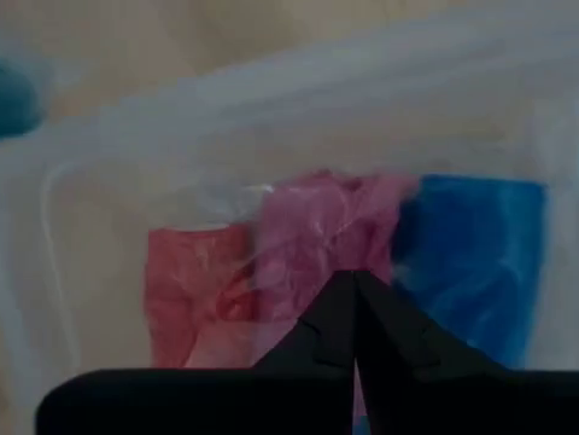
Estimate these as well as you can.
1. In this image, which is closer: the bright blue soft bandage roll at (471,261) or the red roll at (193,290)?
The bright blue soft bandage roll.
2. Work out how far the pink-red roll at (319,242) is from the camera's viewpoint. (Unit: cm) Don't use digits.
Thirteen centimetres.
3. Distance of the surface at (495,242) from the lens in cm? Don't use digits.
Eleven centimetres.
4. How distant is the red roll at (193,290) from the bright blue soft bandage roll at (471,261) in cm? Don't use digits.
Nine centimetres.
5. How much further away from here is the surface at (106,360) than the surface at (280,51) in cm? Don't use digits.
Five centimetres.
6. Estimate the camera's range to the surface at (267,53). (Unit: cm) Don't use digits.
Sixteen centimetres.
